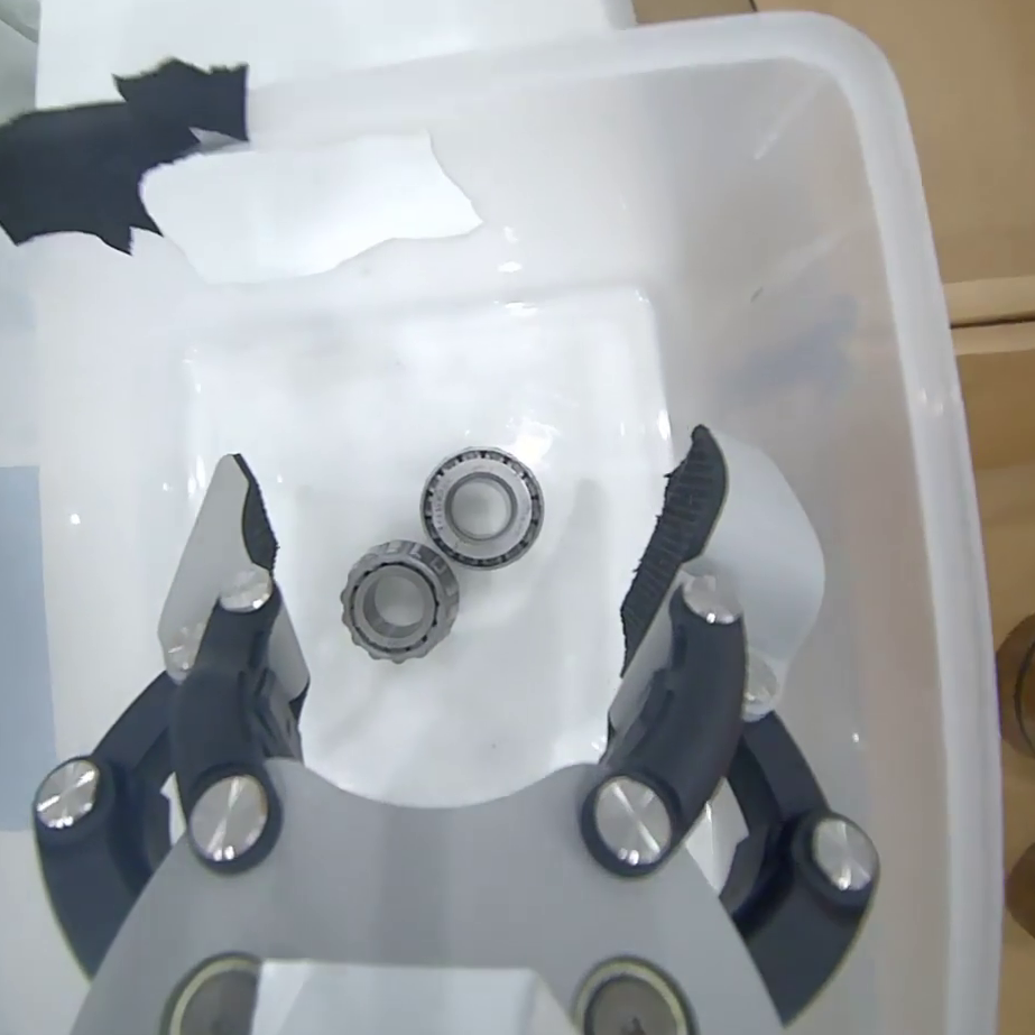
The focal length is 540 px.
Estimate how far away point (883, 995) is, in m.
0.094
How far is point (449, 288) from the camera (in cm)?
17.8
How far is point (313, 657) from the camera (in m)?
0.184
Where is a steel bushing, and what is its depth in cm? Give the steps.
Pixel: (400, 594)
Edges: (355, 640), (444, 560)
Span in the image = sqrt((444 - 355)^2 + (640 - 560)^2) = 120 px
Real span ≈ 3.7 cm
Distance = focal length * real span / span in the image = 540 * 3.7 / 120 = 16.6 cm
